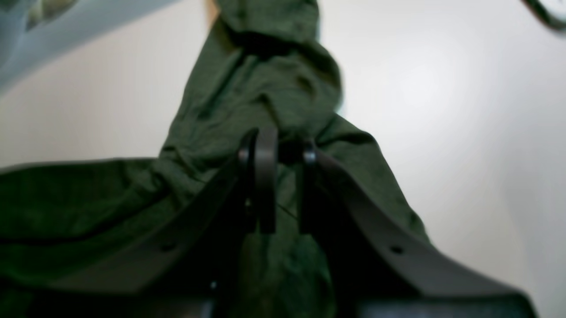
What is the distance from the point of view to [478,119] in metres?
0.18

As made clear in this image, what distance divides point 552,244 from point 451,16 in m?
0.19

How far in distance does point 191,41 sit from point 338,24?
0.494 ft

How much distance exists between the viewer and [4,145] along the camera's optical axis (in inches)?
10.06

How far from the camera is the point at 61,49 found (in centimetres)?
28.3

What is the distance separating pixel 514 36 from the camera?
196mm

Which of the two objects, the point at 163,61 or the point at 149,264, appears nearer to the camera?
the point at 149,264

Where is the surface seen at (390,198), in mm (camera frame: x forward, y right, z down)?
(176, 78, 28)

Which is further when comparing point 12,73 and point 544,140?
point 12,73

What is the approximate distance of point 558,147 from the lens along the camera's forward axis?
170mm

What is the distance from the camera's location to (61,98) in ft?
0.85

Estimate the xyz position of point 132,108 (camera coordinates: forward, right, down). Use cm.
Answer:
(23.9, -15.0, -5.1)

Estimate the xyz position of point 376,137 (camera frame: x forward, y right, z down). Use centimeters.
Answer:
(19.2, 7.3, -1.8)

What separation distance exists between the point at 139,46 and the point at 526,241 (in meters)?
0.38

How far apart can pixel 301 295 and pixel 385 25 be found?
23.3 cm

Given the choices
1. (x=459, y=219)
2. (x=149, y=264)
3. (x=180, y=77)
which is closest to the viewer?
(x=149, y=264)

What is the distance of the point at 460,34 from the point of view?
8.03 inches

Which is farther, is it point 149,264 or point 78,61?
point 78,61

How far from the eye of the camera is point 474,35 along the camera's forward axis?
20.2cm

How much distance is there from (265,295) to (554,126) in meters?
0.24

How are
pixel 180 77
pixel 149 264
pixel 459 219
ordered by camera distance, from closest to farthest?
pixel 149 264 → pixel 459 219 → pixel 180 77

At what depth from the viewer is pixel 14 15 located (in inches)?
12.54

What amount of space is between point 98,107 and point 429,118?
30.9 centimetres
